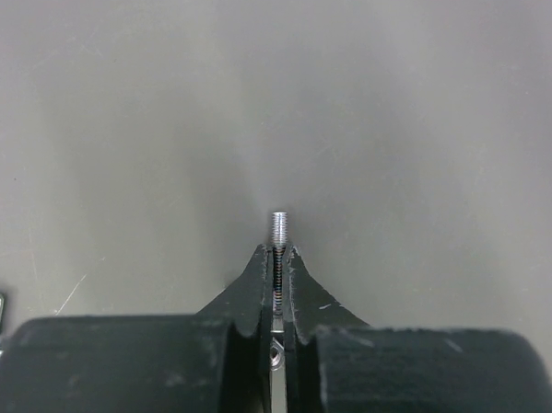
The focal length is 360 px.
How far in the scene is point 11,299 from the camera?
0.495 feet

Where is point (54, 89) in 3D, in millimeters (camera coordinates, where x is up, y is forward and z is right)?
(49, 149, -93)

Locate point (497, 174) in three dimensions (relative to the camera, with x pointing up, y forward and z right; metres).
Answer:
(0.014, 0.151, 0.094)

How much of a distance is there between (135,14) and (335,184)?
0.110m

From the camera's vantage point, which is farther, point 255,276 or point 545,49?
point 545,49

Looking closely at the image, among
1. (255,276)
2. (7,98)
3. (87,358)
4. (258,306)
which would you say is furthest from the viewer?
(7,98)

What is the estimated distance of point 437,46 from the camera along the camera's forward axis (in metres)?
0.150

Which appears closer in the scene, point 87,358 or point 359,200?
point 87,358

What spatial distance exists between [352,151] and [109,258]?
112mm

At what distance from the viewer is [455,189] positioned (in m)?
0.151

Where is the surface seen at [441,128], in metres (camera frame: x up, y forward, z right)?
(0.033, 0.150, 0.070)

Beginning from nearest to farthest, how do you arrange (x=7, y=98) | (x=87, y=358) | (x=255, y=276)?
(x=87, y=358) < (x=255, y=276) < (x=7, y=98)

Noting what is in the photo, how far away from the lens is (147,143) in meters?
0.150

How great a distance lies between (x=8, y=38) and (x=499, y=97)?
0.681ft

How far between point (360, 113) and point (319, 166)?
1.10 inches

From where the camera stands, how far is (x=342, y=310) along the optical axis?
3.23 inches

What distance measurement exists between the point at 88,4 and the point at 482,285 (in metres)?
0.204

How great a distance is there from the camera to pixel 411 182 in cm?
15.1

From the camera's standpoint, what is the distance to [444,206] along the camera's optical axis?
0.151 meters

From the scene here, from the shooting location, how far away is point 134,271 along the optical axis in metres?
0.151

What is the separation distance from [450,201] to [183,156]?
113 mm

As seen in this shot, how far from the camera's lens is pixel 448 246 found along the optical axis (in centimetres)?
15.1

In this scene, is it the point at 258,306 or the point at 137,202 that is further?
the point at 137,202
